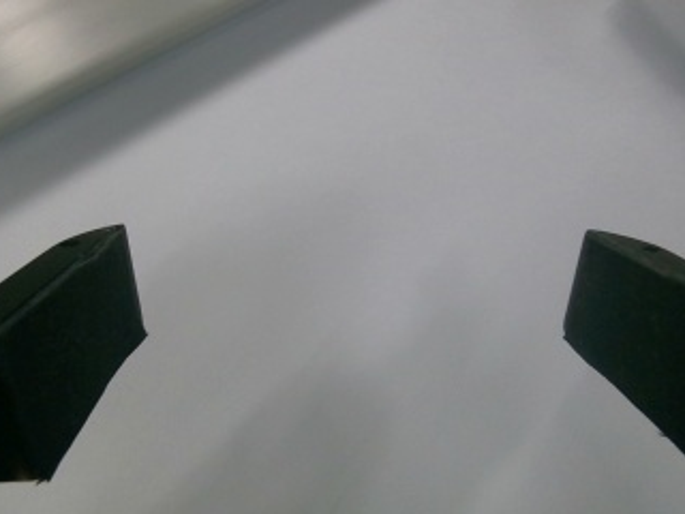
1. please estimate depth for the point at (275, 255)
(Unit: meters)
0.169 meters
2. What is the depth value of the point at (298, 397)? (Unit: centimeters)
14.0 centimeters
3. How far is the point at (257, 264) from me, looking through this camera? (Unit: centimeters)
16.7 centimeters
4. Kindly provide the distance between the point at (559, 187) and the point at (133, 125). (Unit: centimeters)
18.7 centimeters
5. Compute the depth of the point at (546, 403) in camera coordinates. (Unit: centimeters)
13.7 centimeters
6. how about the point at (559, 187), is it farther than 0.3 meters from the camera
nope
